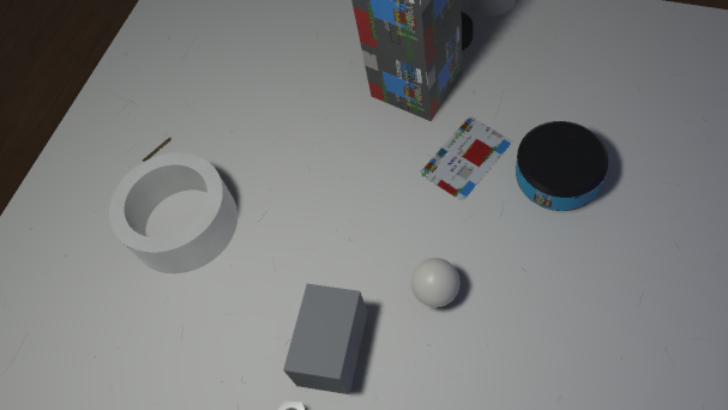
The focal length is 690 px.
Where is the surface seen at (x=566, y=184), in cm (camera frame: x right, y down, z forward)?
(18.4, -1.9, 61.9)

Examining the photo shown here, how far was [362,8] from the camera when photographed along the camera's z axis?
24.28 inches

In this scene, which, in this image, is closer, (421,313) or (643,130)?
(421,313)

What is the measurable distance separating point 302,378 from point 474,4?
1.469ft

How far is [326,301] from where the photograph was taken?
58.1 centimetres

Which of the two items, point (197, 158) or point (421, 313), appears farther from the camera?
point (197, 158)

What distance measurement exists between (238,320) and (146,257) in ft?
0.32

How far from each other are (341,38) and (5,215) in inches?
15.24

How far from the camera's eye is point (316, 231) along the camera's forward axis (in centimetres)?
67.0

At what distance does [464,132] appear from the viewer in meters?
0.70

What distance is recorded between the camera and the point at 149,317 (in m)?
0.65

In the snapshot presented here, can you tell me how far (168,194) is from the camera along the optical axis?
70.9 centimetres

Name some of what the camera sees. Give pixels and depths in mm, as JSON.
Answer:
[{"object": "can", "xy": [561, 166], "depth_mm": 629}, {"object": "block", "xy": [326, 338], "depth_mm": 566}]

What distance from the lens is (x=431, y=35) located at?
0.61 meters

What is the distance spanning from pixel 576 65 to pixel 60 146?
21.76 inches

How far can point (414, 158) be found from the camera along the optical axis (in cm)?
69.5

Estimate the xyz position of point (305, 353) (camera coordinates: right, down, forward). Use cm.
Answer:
(-4.6, 11.7, 56.3)
